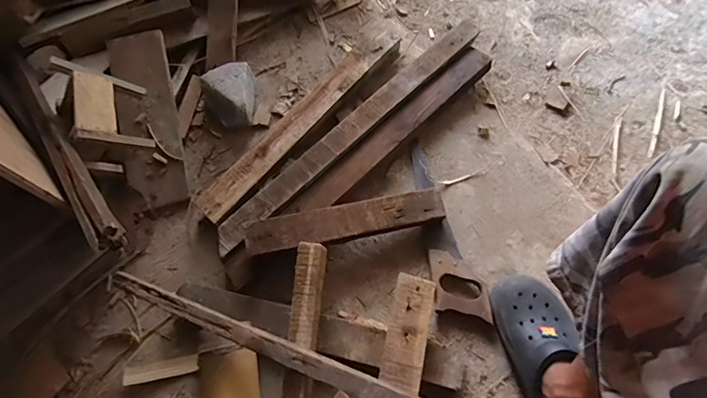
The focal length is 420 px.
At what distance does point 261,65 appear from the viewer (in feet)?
3.306

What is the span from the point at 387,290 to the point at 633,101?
2.324 ft

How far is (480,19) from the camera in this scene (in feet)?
3.526

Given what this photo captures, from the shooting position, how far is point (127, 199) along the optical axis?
2.819 ft

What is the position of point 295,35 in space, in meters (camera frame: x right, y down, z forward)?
(-0.143, -0.401, 1.035)

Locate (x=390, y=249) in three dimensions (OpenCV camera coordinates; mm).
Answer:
(71, 96, 806)

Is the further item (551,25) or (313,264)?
(551,25)

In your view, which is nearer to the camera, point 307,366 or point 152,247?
point 307,366

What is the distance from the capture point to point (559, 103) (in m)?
0.946

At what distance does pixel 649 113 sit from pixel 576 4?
0.350m

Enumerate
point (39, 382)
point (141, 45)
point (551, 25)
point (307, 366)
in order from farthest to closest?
1. point (551, 25)
2. point (141, 45)
3. point (39, 382)
4. point (307, 366)

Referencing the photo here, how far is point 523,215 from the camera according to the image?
0.815m

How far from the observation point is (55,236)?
0.850 meters

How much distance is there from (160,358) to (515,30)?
106.9 cm

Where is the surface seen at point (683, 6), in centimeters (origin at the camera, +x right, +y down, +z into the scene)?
(82.3, -48.0, 105.0)

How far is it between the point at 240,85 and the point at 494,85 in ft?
1.893

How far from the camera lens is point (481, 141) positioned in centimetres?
88.8

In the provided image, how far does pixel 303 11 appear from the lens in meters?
1.053

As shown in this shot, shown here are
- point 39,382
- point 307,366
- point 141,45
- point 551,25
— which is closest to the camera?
point 307,366

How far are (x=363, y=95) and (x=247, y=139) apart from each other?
0.904ft

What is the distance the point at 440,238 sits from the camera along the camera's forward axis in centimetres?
80.2

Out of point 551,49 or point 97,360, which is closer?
point 97,360

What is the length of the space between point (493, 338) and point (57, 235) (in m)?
0.866
